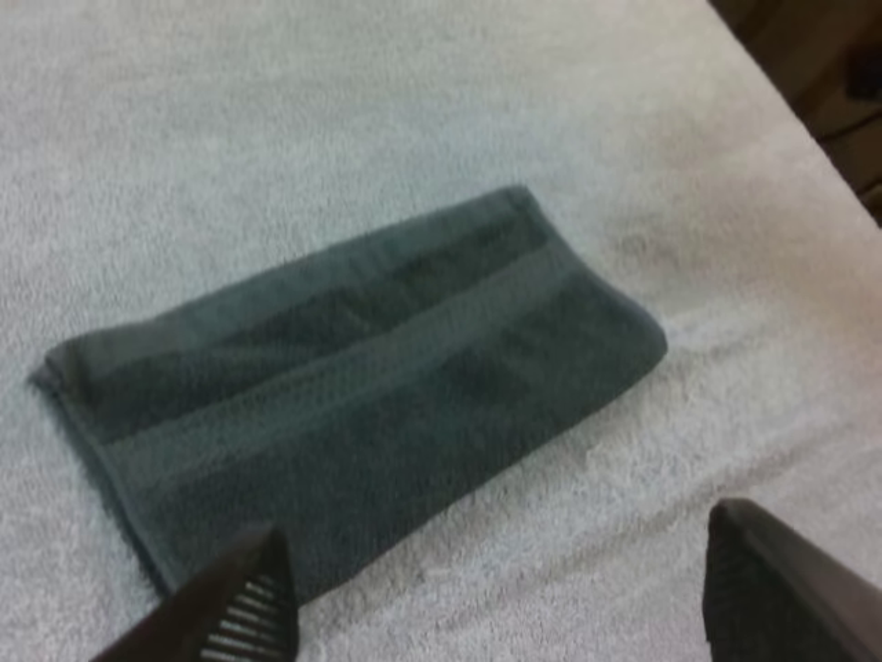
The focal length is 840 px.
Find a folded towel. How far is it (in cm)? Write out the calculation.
Position in the image: (359, 386)
Edges: (293, 262), (441, 511)
Size in the image = sqrt((441 - 293)^2 + (511 - 262)^2) = 290 px
Actual size ≈ 13.6 cm
Distance = focal length * actual size / size in the image = 840 * 13.6 / 290 = 39.4 cm
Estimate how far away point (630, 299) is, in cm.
48.0
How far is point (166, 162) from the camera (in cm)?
40.0
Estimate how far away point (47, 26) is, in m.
0.410
